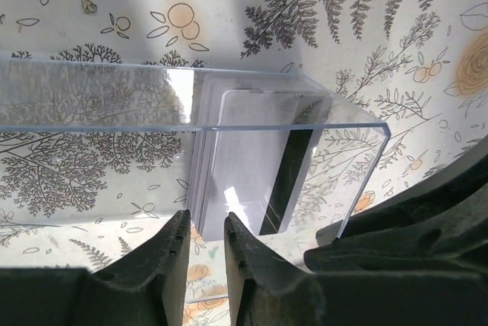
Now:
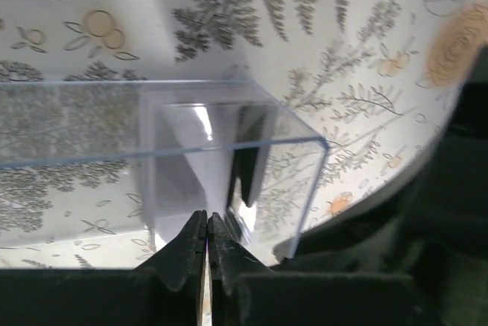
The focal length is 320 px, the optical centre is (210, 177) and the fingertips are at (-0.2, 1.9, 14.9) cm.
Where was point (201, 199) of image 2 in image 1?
[250, 184]
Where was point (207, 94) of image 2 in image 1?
[267, 84]
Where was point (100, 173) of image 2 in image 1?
[156, 157]
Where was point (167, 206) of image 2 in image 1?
[213, 192]
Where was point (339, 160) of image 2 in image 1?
[367, 159]
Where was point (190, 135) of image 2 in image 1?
[247, 119]
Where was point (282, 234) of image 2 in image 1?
[309, 228]
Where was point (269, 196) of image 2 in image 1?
[302, 190]
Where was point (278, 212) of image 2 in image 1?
[307, 206]
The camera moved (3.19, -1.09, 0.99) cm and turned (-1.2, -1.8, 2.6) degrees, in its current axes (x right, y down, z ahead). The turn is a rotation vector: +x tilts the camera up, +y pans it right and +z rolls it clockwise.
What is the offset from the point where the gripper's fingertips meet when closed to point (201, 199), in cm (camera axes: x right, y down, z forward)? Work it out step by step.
Same point in image 1: (250, 184)
Lens distortion: small
Without the rotation = (250, 184) rotated by (1.2, 1.8, -2.6) degrees = (260, 175)
Disparity in x = 260 - 201 = 59 px
Pixels from centre = 260 - 210 = 50 px
Depth = (focal length * move right - pixels from centre * move ahead) / disparity = (320 * 3.19 - 50 * 0.99) / 59 = (1020.8 - 49.5) / 59 = 971.3 / 59 = 16.5 cm
Right of the camera = (x - centre x) * depth / focal length = (201 - 210) * 16.5 / 320 = -0.5 cm
Down from the camera = (y - centre y) * depth / focal length = (199 - 177) * 16.5 / 320 = 1.1 cm
Offset = (right, down, depth) - fingertips = (-0.5, 1.1, 16.5) - (-0.2, 1.9, 14.9) = (-0.3, -0.8, 1.6) cm
Would closing now pinch that exact spot? maybe
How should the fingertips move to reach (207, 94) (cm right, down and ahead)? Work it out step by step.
Same point in image 1: (267, 84)
Lens distortion: small
Without the rotation = (267, 84) rotated by (1.2, 1.8, -2.6) degrees = (273, 73)
Disparity in x = 273 - 207 = 66 px
Pixels from centre = 273 - 210 = 63 px
Depth = (focal length * move right - pixels from centre * move ahead) / disparity = (320 * 3.19 - 63 * 0.99) / 66 = (1020.8 - 62.37) / 66 = 958.43 / 66 = 14.5 cm
Right of the camera = (x - centre x) * depth / focal length = (207 - 210) * 14.5 / 320 = -0.1 cm
Down from the camera = (y - centre y) * depth / focal length = (94 - 177) * 14.5 / 320 = -3.8 cm
Offset = (right, down, depth) - fingertips = (-0.1, -3.8, 14.5) - (-0.2, 1.9, 14.9) = (0.1, -5.7, -0.4) cm
Would closing now pinch that exact spot? no
